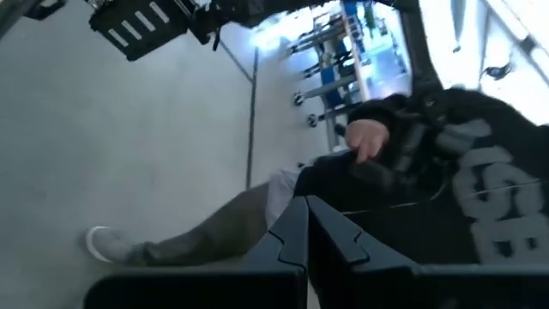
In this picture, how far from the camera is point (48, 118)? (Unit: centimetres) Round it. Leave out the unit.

108

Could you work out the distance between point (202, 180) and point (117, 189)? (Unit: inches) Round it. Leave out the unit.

24

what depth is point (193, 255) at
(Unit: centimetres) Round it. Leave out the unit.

104

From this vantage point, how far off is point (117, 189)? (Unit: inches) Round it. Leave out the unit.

50

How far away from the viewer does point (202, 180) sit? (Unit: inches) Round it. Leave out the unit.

71

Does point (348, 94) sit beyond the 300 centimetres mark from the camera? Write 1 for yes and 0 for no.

1

